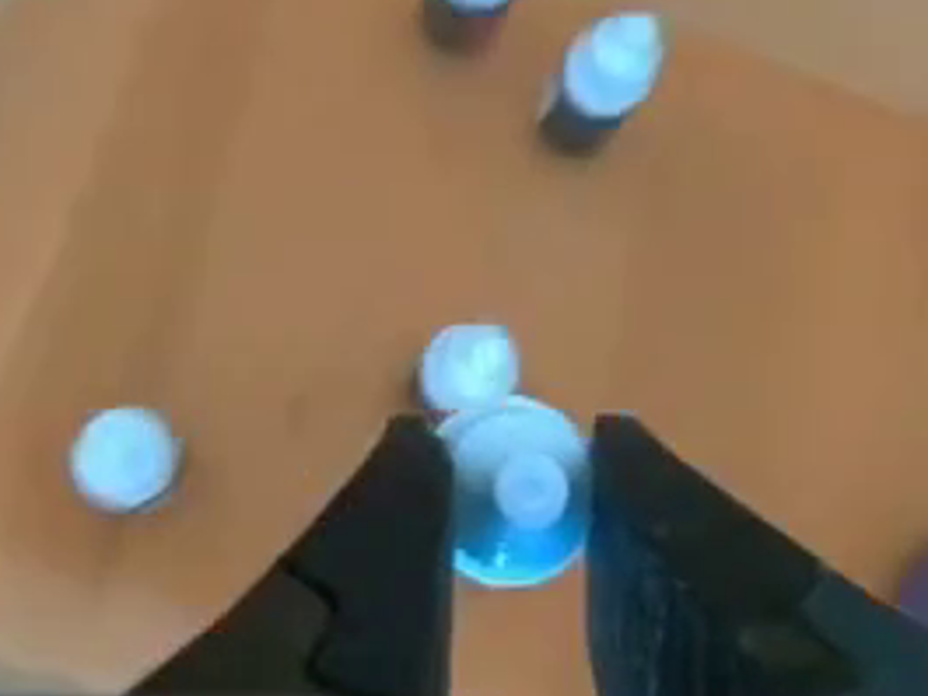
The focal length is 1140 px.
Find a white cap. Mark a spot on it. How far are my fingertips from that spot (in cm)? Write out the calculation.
Where the fingertips would meet: at (502, 501), depth ≈ 10.9 cm
White cap: at (127, 445), depth ≈ 19.1 cm
Forward = object depth - fingertip depth = 19.1 - 10.9 = 8.2 cm
Right of the fingertips ≈ -5.5 cm
Down from the fingertips ≈ 0.5 cm
Distance = √(forward² + right² + down²) = √(8.2² + (-5.5)² + 0.5²) = 9.9 cm
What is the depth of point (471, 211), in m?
0.256
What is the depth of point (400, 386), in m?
0.245
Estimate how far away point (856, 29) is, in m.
0.279
